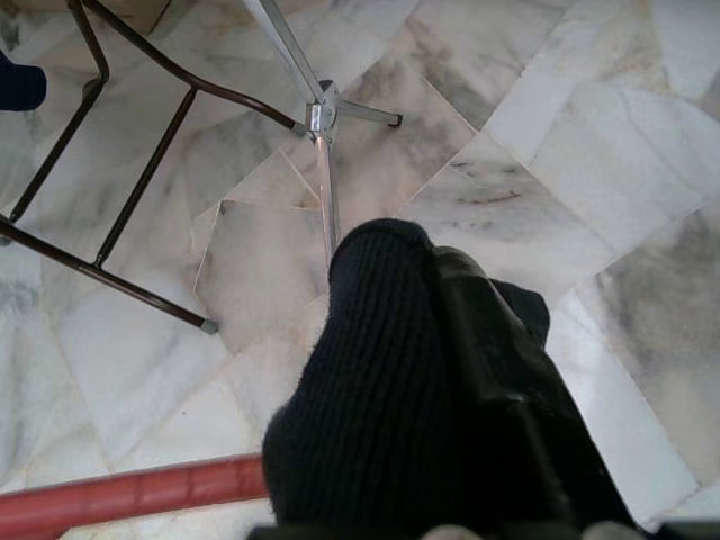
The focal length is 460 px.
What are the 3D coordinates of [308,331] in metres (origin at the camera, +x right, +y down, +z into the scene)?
(-0.094, 0.119, 0.820)

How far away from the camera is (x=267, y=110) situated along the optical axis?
3.051 ft

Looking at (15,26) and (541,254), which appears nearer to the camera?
(541,254)

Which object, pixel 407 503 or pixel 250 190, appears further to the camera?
pixel 250 190

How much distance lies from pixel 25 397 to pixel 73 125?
56.6 cm

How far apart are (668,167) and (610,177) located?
3.86 inches

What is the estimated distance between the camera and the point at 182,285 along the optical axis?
2.981 ft

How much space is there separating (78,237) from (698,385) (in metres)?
1.226

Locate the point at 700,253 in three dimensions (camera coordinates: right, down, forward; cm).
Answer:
(55.2, -2.0, 72.8)

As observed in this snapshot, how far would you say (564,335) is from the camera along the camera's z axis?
2.375 feet

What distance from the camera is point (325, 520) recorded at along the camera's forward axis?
6.5 cm

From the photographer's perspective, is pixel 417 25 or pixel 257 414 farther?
pixel 417 25

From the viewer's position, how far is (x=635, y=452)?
2.116ft

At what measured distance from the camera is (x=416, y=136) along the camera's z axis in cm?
92.2

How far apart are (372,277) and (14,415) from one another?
3.713ft

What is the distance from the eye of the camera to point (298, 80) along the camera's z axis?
0.558 meters

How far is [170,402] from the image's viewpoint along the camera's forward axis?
2.716ft
